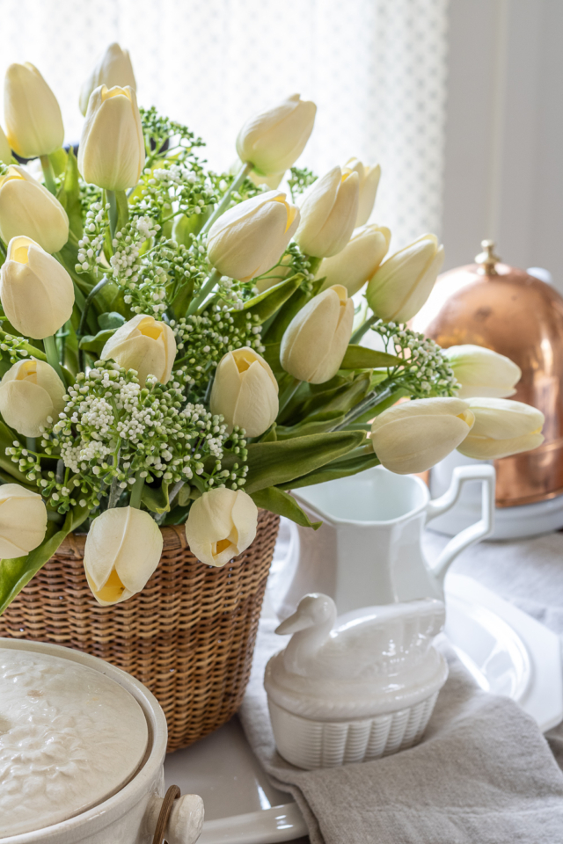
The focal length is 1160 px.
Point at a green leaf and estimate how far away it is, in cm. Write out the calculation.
Position in the image: (296, 457)
Opposite edges: (225, 466), (362, 434)
Span in the image = sqrt((362 - 225)^2 + (466 - 434)^2) = 141 px
Physical span: about 8.4 cm
Depth = focal length * physical span / span in the image = 1160 * 8.4 / 141 = 69.1 cm
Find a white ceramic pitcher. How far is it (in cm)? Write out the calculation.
Position in the image: (376, 539)
Opposite edges: (275, 578), (493, 493)
Span in the image = sqrt((493 - 275)^2 + (578 - 493)^2) = 234 px
Physical span: about 17.6 cm
Depth = focal length * physical span / span in the image = 1160 * 17.6 / 234 = 87.2 cm
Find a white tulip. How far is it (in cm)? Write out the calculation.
Position in the image: (420, 432)
Opposite edges: (375, 451), (471, 412)
Span in the image = sqrt((471 - 375)^2 + (451 - 412)^2) = 104 px
Physical span: about 6.1 cm
Depth = focal length * physical span / span in the image = 1160 * 6.1 / 104 = 68.0 cm
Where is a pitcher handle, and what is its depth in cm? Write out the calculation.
Position in the image: (472, 529)
Opposite edges: (440, 582), (481, 465)
Span in the image = sqrt((481 - 440)^2 + (582 - 465)^2) = 124 px
Physical span: about 9.8 cm
Depth = focal length * physical span / span in the image = 1160 * 9.8 / 124 = 91.7 cm
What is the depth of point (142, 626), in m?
0.710
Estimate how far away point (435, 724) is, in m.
0.800
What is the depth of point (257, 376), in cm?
64.4
